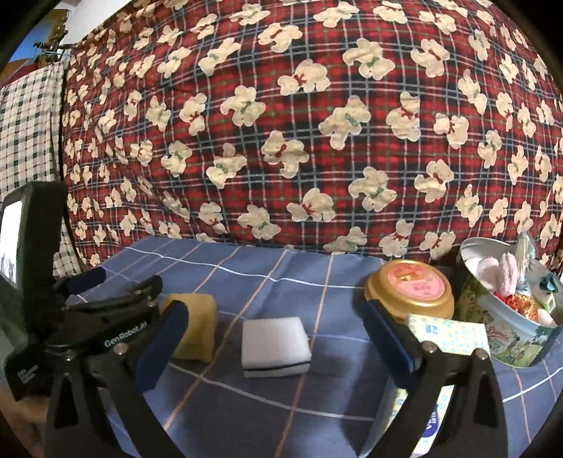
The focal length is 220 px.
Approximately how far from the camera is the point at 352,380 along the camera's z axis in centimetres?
15.8

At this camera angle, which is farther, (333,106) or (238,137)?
(238,137)

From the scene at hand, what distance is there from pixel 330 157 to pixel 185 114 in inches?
10.46

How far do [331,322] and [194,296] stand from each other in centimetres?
15.6

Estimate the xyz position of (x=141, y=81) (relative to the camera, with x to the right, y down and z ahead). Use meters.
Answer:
(-0.286, -0.341, 0.299)

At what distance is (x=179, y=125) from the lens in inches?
12.86

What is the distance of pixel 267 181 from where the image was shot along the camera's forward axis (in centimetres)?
34.0

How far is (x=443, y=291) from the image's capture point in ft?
0.60

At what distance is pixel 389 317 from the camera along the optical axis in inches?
3.41

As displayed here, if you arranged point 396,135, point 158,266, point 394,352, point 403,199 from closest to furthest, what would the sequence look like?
point 394,352 → point 396,135 → point 403,199 → point 158,266

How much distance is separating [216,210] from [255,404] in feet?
1.09

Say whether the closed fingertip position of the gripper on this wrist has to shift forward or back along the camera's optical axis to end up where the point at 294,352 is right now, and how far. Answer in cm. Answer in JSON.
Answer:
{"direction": "forward", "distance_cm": 3.3}

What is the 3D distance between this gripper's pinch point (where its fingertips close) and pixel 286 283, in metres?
0.18

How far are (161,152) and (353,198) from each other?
370 mm

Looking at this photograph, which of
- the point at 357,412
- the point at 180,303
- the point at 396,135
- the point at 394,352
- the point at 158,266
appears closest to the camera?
the point at 394,352

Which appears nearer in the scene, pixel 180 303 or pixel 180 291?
pixel 180 303

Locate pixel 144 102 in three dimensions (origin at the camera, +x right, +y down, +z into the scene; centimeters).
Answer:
(-27.8, -29.4, 32.4)

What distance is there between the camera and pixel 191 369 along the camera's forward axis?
6.81 inches

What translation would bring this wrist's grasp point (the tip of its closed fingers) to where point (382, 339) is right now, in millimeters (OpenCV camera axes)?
(49, 9, -46)

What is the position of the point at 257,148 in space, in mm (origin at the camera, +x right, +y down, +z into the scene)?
(-28, -145, 317)

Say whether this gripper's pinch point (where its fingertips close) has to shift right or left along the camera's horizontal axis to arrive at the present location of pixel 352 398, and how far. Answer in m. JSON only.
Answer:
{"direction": "right", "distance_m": 0.065}

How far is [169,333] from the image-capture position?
0.287ft

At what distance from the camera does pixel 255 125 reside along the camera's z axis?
0.971ft

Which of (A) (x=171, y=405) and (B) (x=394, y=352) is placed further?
(A) (x=171, y=405)

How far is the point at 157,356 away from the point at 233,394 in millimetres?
116

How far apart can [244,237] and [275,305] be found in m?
0.19

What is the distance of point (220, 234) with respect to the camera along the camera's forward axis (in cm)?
43.5
